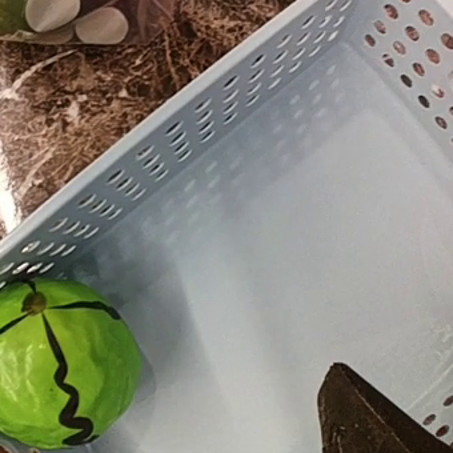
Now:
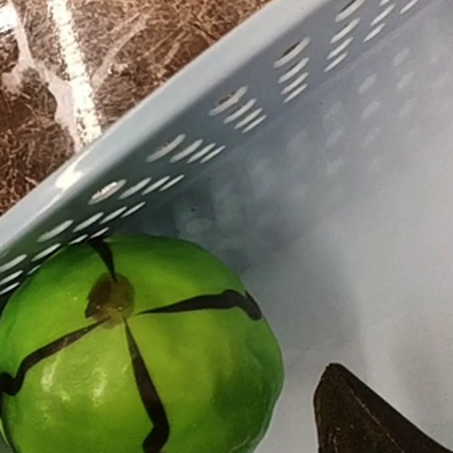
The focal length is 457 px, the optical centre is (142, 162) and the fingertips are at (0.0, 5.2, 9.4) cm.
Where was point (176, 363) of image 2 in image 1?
[68, 332]
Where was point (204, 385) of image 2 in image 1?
[84, 345]
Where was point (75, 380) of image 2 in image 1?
[17, 344]
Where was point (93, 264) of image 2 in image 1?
[24, 288]
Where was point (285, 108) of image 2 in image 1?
[136, 204]
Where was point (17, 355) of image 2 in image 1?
out of view
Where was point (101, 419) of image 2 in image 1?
[31, 363]
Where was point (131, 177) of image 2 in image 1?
[43, 240]
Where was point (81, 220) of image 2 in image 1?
[17, 265]
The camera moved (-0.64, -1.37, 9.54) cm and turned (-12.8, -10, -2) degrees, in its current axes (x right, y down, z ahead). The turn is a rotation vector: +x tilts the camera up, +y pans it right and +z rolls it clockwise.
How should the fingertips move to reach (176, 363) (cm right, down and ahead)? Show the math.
Match in image 1: (68, 332)
Lens distortion: large, but it has little effect on this depth
Without the rotation = (68, 332) rotated by (12.8, 10, 2) degrees = (147, 220)
Disparity in y = 220 - 363 = -143 px
Pixels from centre = 220 - 162 = 58 px
Depth = (focal length * move down - pixels from centre * move ahead) / disparity = (457 * (-1.37) - 58 * 9.54) / (-143) = (-626.09 - 553.32) / (-143) = -1179.41 / (-143) = 8.2 cm
Right of the camera ~ 0.7 cm
Down from the camera ~ 3.9 cm
From the fingertips = (right, down, depth) - fingertips = (0.7, 3.9, 8.2) - (0.0, 5.2, 9.4) = (0.7, -1.3, -1.2) cm
Would the fingertips close on that exact spot? maybe
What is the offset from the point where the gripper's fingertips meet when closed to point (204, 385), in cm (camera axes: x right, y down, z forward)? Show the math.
Match in image 1: (84, 345)
Lens distortion: large, but it has little effect on this depth
Without the rotation = (84, 345) rotated by (12.8, 10, 2) degrees = (161, 233)
Disparity in y = 233 - 385 = -152 px
Pixels from centre = 233 - 162 = 71 px
Depth = (focal length * move down - pixels from centre * move ahead) / disparity = (457 * (-1.37) - 71 * 9.54) / (-152) = (-626.09 - 677.34) / (-152) = -1303.43 / (-152) = 8.6 cm
Right of the camera ~ 1.3 cm
Down from the camera ~ 4.6 cm
From the fingertips = (right, down, depth) - fingertips = (1.3, 4.6, 8.6) - (0.0, 5.2, 9.4) = (1.3, -0.6, -0.8) cm
Would the fingertips close on that exact spot? yes
